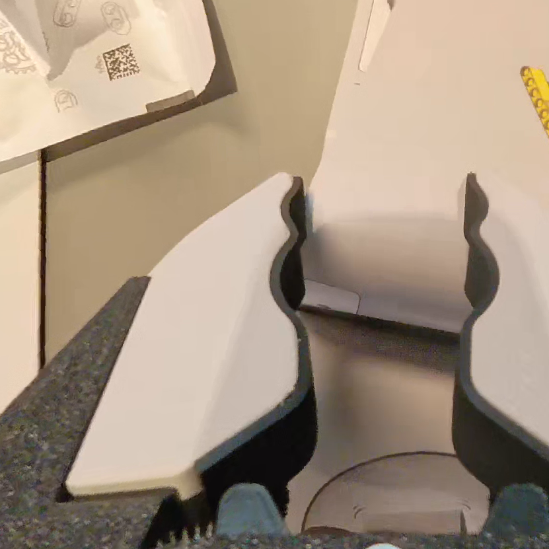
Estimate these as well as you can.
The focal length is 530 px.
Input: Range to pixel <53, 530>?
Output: 6.7 centimeters.
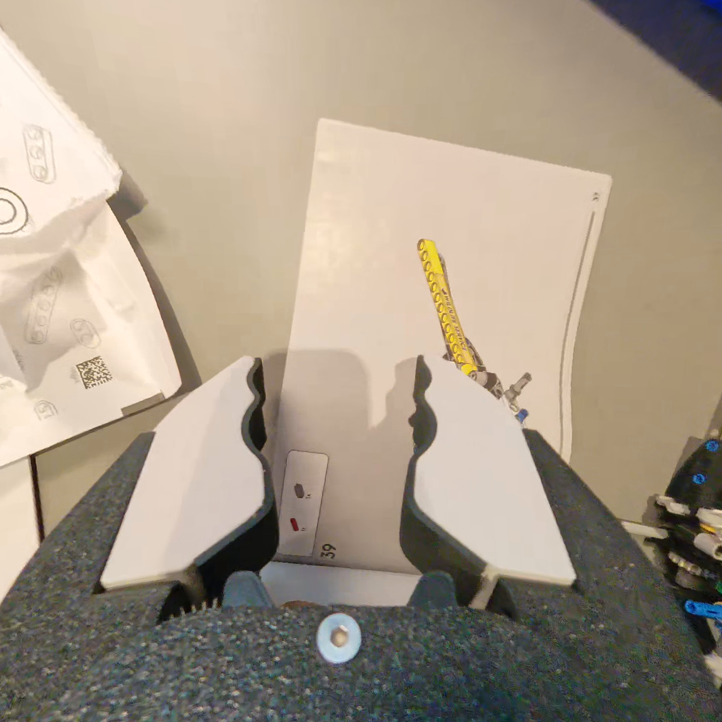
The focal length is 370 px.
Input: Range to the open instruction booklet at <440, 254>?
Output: 16.2 centimeters.
